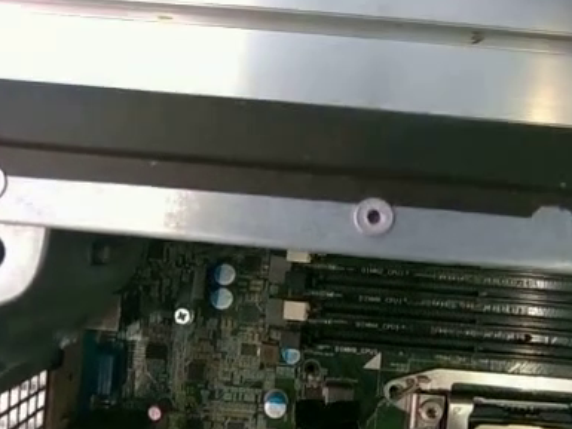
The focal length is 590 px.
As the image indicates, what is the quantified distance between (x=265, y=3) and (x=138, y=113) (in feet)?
0.63

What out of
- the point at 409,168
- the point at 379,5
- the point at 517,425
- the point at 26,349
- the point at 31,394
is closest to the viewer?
the point at 409,168

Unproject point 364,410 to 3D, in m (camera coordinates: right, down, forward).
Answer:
(0.029, 0.073, 0.221)

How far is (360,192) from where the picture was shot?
0.07 meters

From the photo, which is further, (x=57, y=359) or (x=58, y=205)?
(x=57, y=359)

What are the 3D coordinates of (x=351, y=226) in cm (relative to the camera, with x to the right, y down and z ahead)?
(0.8, 0.1, 7.6)

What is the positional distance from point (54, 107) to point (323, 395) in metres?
0.17

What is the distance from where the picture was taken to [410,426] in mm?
218

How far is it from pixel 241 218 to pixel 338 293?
0.15 meters

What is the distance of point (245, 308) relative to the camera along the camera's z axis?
222 mm

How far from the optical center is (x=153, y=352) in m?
0.22

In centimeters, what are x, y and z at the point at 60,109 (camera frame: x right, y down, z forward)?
(-2.9, -1.4, 7.6)

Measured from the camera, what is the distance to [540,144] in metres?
0.07

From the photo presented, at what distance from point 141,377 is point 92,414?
0.069ft

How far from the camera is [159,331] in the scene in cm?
22.4

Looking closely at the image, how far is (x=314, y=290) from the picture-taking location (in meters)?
0.22

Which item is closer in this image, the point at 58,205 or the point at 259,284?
the point at 58,205

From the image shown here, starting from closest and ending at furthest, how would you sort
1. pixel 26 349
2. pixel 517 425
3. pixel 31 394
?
1. pixel 26 349
2. pixel 31 394
3. pixel 517 425

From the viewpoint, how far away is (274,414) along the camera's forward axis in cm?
21.4

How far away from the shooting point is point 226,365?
223mm

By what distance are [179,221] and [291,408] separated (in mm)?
163

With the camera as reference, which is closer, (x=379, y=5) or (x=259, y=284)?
(x=259, y=284)

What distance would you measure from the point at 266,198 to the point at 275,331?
6.06 inches
